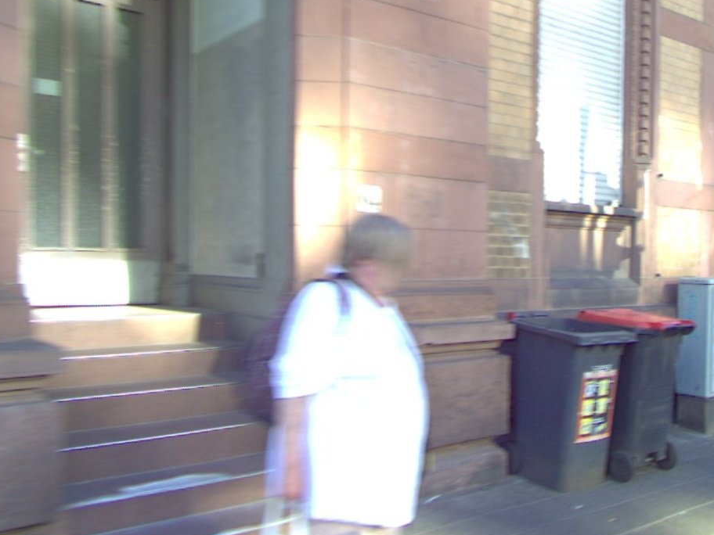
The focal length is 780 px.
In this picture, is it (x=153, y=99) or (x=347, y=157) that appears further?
(x=153, y=99)

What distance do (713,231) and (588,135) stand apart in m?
1.78

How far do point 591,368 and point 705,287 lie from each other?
2.31 metres

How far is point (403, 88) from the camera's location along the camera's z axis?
458cm

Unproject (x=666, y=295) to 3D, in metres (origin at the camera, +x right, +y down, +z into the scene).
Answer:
(2.73, 0.23, 6.70)

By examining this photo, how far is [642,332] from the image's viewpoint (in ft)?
16.3

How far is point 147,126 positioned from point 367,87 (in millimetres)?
2134

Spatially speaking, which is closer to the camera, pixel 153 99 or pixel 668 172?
pixel 153 99

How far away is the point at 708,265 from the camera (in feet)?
23.3

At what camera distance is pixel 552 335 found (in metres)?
4.87

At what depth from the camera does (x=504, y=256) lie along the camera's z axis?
5518 millimetres

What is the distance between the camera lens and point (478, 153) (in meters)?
4.94

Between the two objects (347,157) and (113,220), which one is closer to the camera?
(347,157)

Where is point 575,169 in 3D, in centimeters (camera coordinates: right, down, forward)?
(181, -78, 633)

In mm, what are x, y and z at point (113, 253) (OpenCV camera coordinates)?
(-1733, -95, 5666)

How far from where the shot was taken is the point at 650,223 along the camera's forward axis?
6.57m

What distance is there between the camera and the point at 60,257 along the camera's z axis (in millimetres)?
5501

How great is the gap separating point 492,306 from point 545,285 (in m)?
0.95

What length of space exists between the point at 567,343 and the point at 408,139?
1.57 metres

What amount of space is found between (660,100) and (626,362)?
2667 mm

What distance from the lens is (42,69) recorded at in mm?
5410

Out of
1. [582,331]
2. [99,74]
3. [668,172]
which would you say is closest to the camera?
[582,331]

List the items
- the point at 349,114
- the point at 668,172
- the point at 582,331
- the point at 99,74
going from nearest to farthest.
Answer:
the point at 349,114
the point at 582,331
the point at 99,74
the point at 668,172
